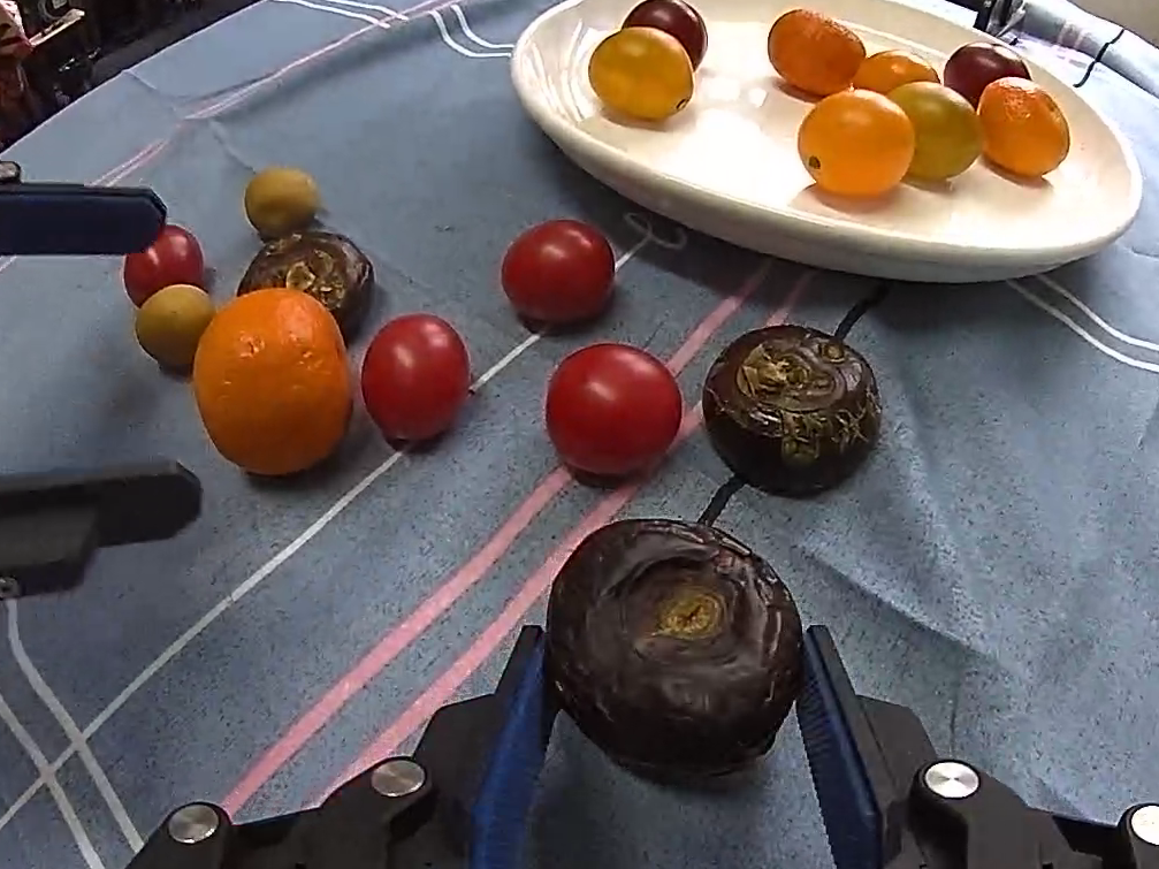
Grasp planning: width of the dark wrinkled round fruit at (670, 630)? 0.042 meters
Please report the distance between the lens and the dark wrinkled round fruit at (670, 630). 0.111 meters
